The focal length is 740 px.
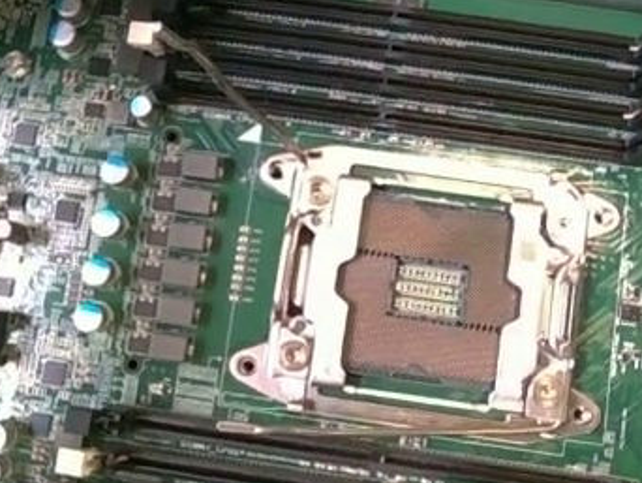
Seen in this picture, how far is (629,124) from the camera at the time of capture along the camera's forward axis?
209mm

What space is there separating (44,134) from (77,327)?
5.8 cm

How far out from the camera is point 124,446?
203mm

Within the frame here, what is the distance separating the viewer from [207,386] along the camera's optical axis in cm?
20.8

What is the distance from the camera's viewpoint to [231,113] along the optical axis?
0.713 feet

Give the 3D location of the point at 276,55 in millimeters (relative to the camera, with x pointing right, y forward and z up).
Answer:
(-13, 217, 55)

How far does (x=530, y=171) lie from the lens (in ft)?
0.698

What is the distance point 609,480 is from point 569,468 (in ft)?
0.034

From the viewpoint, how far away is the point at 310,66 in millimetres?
214

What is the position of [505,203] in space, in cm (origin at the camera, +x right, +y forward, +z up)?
(5.3, 21.1, 1.1)

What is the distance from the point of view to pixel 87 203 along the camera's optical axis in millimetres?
215

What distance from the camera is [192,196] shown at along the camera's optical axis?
0.208 metres

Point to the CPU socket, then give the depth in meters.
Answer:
(421, 292), 0.209 meters

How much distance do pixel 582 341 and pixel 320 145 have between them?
9.3cm

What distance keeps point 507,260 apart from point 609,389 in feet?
0.150
